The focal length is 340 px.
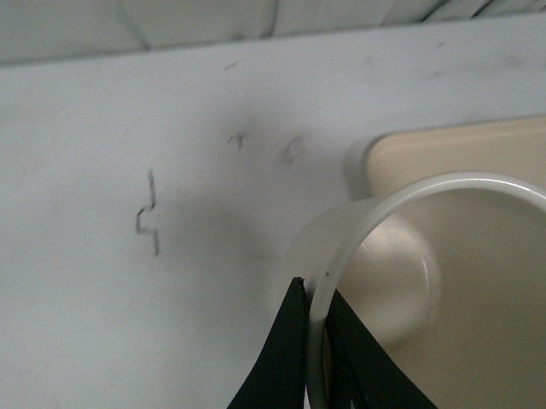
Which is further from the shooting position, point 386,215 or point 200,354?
point 200,354

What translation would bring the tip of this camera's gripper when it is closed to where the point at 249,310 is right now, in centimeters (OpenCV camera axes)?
(-2.5, 5.0, 13.9)

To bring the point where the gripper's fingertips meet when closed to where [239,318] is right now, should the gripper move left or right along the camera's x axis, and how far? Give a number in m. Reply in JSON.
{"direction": "left", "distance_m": 0.032}

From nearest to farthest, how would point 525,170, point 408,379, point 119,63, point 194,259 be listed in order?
1. point 408,379
2. point 194,259
3. point 525,170
4. point 119,63

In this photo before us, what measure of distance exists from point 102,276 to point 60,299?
31mm

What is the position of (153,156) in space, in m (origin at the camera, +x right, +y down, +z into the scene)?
(-0.099, -0.044, 0.282)

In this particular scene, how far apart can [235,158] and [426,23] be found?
0.249 meters

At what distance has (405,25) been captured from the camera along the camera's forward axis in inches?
13.60

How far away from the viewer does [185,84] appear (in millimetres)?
309

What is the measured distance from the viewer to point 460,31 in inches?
13.58

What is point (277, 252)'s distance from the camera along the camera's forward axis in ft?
0.839

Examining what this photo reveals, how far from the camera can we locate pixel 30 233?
0.839 ft

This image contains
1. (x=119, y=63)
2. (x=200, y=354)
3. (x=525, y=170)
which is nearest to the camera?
(x=200, y=354)

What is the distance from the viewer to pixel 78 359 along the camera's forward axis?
226 millimetres

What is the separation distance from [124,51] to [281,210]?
0.695 feet

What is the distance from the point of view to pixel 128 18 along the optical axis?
0.890 feet

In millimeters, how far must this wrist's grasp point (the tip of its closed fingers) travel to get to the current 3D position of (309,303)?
16

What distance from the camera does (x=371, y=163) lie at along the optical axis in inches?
11.09

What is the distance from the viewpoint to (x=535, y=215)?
0.097 metres

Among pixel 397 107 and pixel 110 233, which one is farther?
pixel 397 107

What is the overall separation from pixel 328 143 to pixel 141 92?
0.174 m

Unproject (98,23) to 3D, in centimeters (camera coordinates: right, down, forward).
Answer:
(-14.0, -15.0, 27.2)

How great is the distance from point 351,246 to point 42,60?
0.356m

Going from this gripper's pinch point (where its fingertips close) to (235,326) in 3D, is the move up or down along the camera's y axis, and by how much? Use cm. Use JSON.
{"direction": "down", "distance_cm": 6.0}

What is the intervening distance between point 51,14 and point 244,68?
15.5 cm

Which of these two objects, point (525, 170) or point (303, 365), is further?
point (525, 170)

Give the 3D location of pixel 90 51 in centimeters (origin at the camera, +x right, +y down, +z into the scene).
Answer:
(-16.5, -14.3, 30.6)
